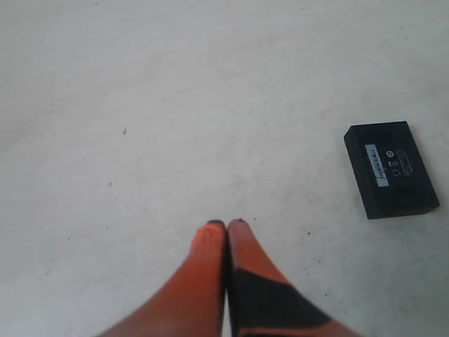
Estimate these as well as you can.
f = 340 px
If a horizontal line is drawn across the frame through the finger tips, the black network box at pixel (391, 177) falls above it.
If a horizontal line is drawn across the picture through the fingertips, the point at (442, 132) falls above it.
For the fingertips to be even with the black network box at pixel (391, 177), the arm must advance 170 mm.
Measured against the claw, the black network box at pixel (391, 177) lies right.
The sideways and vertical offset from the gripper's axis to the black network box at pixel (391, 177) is 141 mm to the right and 52 mm down.
